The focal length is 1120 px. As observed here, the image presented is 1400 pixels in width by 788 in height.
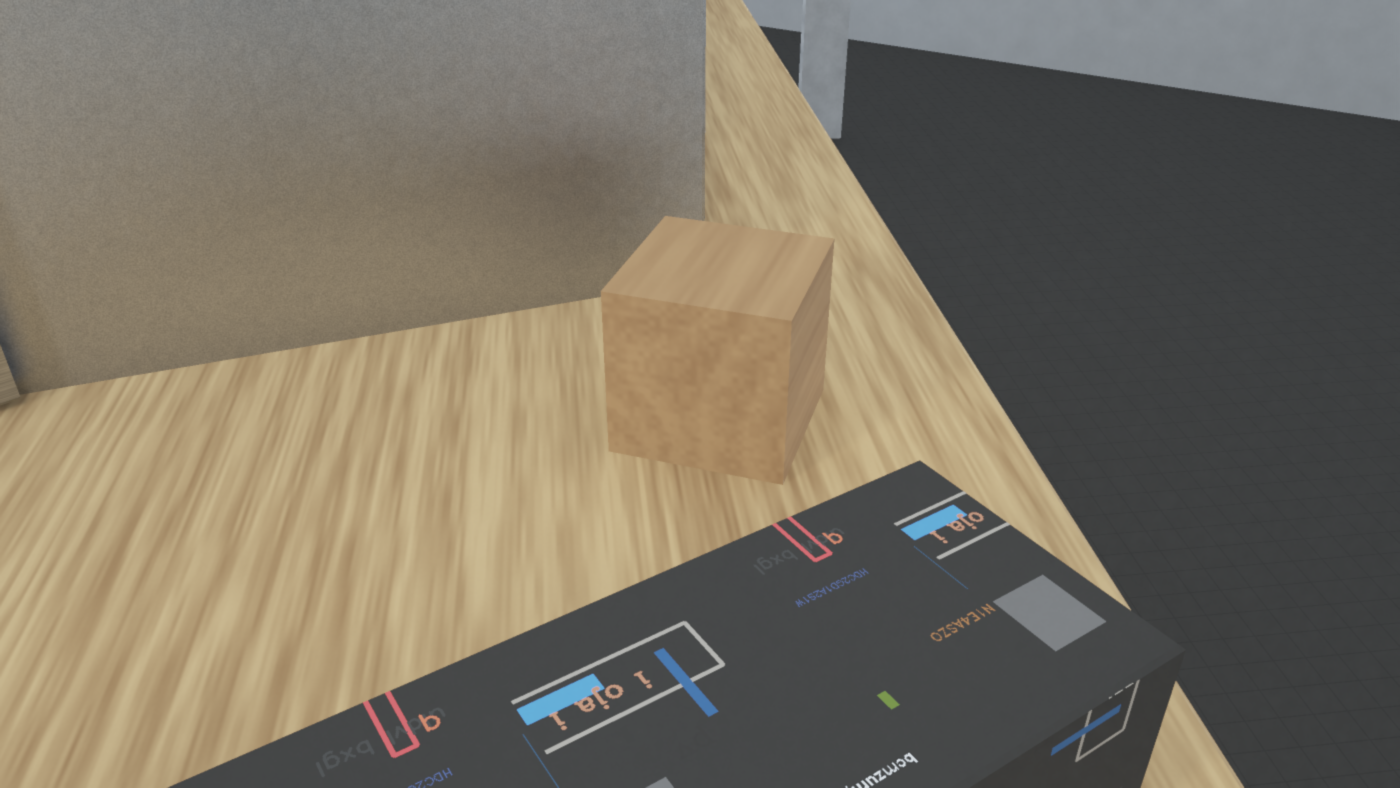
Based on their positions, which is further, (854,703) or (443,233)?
(443,233)

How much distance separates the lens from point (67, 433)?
260mm

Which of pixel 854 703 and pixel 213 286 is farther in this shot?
pixel 213 286

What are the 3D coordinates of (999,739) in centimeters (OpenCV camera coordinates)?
(3.6, 4.2, 13.7)

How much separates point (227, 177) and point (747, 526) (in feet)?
0.487

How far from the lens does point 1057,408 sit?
1757mm

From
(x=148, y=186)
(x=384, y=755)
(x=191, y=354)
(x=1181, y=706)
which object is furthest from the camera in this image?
(x=191, y=354)

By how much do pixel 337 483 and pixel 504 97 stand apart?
104 millimetres

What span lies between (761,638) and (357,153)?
0.178 m

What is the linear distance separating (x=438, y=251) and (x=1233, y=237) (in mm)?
2332

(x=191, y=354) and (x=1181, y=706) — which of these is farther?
(x=191, y=354)

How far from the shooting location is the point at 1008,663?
14.7 centimetres

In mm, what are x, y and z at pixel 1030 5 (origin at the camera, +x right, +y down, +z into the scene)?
(950, -1117, 3228)

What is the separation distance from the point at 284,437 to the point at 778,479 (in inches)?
4.50

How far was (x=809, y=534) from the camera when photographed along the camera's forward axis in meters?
0.169

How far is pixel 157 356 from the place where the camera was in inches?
11.08

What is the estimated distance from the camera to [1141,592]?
4.608 ft

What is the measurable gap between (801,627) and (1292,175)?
2833 millimetres

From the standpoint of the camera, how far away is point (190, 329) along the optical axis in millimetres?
281

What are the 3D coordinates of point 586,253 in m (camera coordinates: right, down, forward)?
(-0.031, -0.039, 0.309)

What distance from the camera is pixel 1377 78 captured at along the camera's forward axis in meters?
2.889

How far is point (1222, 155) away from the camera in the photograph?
8.830 ft

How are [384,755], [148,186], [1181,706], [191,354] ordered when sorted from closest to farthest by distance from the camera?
[384,755] < [1181,706] < [148,186] < [191,354]
